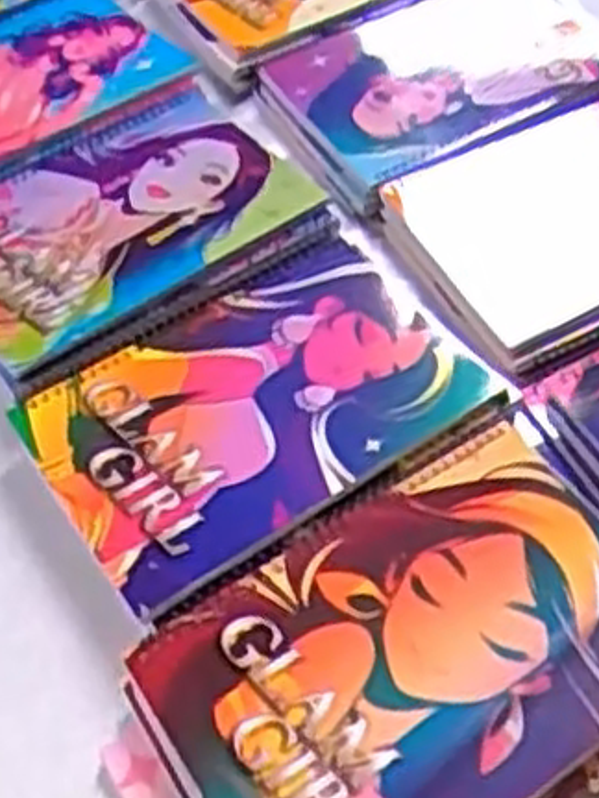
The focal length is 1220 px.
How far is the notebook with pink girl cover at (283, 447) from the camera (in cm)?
58.9
